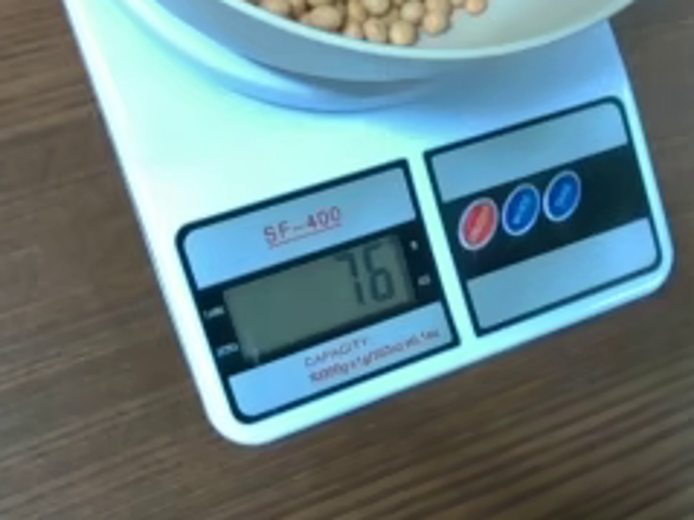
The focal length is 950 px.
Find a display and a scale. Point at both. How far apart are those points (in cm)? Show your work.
Display: pixel (303, 300), depth ~ 25.6 cm
Scale: pixel (393, 225), depth ~ 26.4 cm
Offset across the image ~ 3.2 cm
Depth offset = 26.4 - 25.6 = 0.8 cm
Straight-line distance = sqrt(offset across the image**2 + depth offset**2) = sqrt(3.2**2 + 0.8**2) = 3.3 cm
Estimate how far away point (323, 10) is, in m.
0.23
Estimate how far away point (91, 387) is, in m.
0.26
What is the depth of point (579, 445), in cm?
29.6
